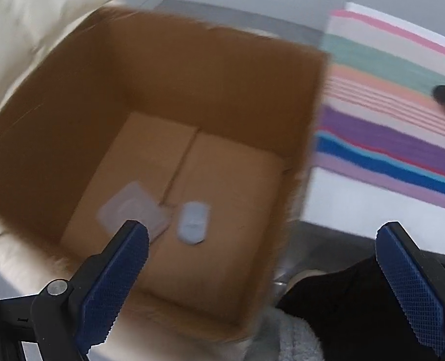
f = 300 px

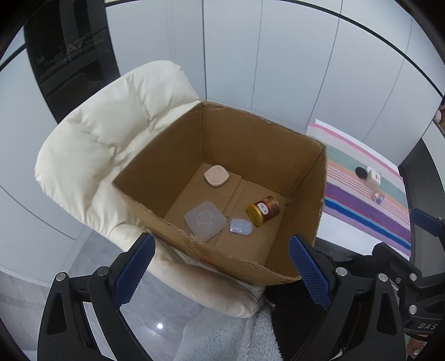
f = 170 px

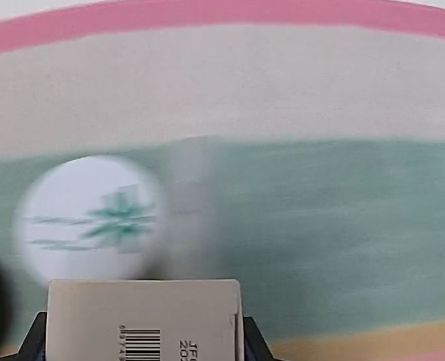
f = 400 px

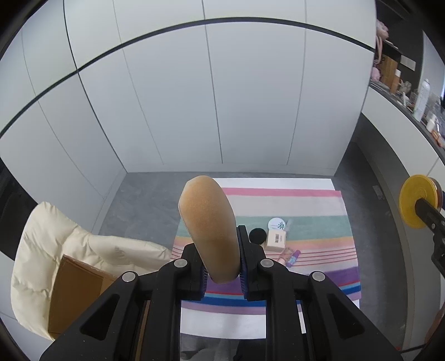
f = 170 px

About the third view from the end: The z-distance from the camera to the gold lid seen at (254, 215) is 40.3 centimeters.
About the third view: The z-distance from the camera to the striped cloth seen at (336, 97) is 19.4 centimeters.
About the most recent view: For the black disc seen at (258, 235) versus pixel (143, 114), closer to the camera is the black disc seen at (258, 235).
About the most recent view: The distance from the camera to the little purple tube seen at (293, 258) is 42.5 centimeters.
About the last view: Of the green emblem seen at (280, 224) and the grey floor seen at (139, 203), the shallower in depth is the green emblem.
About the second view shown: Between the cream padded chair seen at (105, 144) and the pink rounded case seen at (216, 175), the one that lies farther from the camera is the pink rounded case.
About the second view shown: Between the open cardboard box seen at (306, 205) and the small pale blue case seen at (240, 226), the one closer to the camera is the open cardboard box.
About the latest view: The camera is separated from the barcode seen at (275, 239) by 44.1 centimeters.
